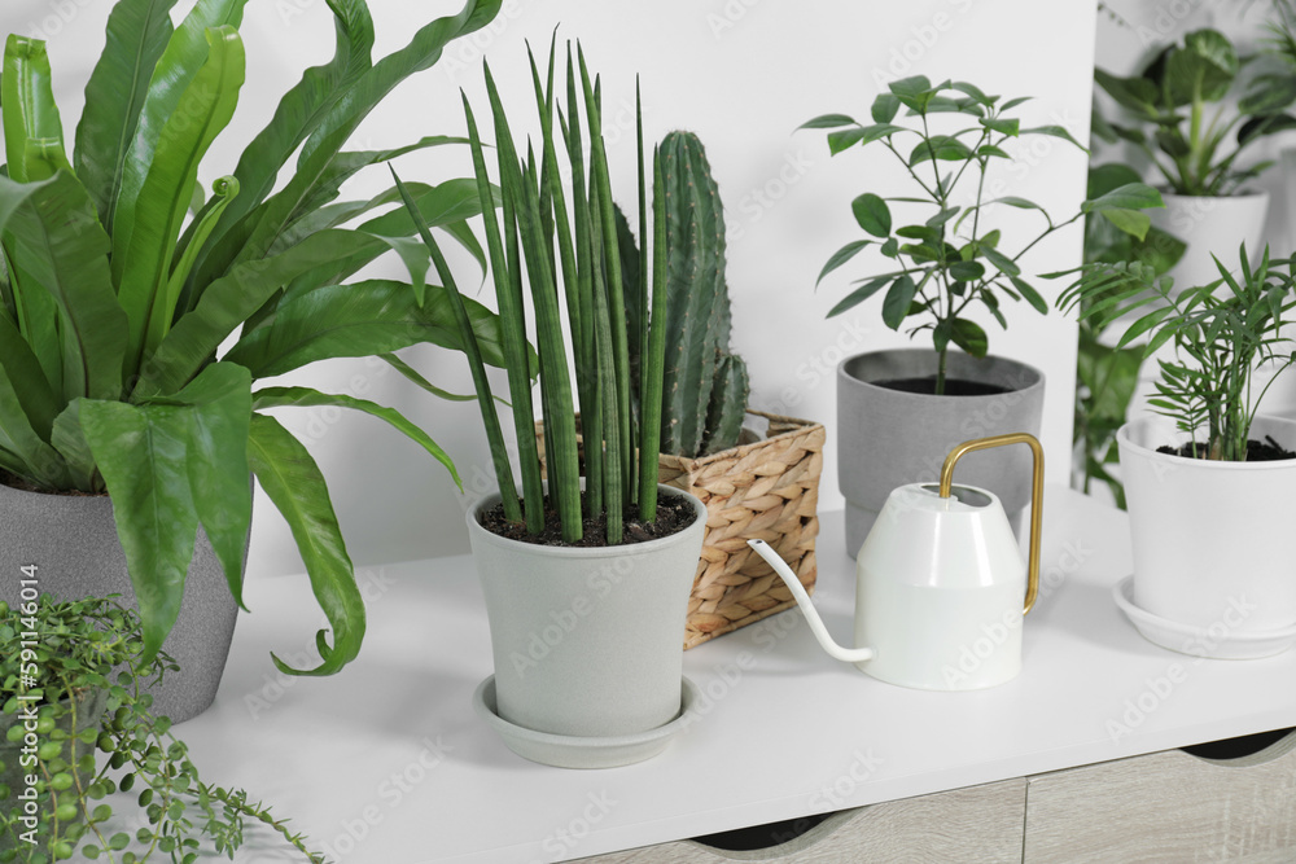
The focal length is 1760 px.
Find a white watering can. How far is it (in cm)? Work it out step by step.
Location: (940, 583)
Endpoints: (867, 671), (1041, 448)
Span in pixels = √((1041 − 867)² + (671 − 448)²) = 283 px
Real span ≈ 22.0 cm
Depth = focal length × real span ÷ span in pixels = 1760 × 22.0 ÷ 283 = 136.8 cm
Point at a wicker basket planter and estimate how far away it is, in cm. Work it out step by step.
Location: (747, 514)
Endpoints: (721, 634), (778, 416)
Span in pixels = √((778 − 721)² + (634 − 416)²) = 225 px
Real span ≈ 18.9 cm
Depth = focal length × real span ÷ span in pixels = 1760 × 18.9 ÷ 225 = 147.8 cm
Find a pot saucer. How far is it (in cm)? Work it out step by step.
Location: (582, 745)
Endpoints: (478, 714), (673, 737)
Span in pixels = √((673 − 478)² + (737 − 714)²) = 196 px
Real span ≈ 13.9 cm
Depth = focal length × real span ÷ span in pixels = 1760 × 13.9 ÷ 196 = 124.8 cm
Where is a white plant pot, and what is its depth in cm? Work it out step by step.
Location: (587, 628)
Endpoints: (491, 631), (683, 626)
Span in pixels = √((683 − 491)² + (631 − 626)²) = 192 px
Real span ≈ 13.4 cm
Depth = focal length × real span ÷ span in pixels = 1760 × 13.4 ÷ 192 = 122.8 cm
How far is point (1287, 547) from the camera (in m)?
1.390
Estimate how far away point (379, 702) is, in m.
1.356
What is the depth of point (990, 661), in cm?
136.9
